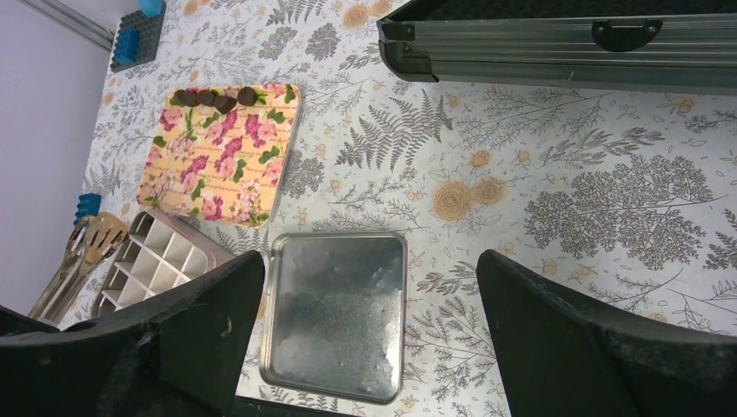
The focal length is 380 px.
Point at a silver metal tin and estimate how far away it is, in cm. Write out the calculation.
Location: (331, 349)
Edge pixels: (328, 394), (342, 233)
Apparent span = √((342 − 328)² + (394 − 233)²) = 162 px
True span ≈ 18.8 cm
Distance = focal length × true span ÷ apparent span = 380 × 18.8 ÷ 162 = 44.1 cm
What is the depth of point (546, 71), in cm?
24.9
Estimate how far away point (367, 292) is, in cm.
43.6
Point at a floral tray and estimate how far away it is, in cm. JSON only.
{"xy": [213, 168], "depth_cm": 58.3}
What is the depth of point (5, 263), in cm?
66.4
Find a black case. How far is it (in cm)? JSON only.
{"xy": [651, 45], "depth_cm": 21.3}
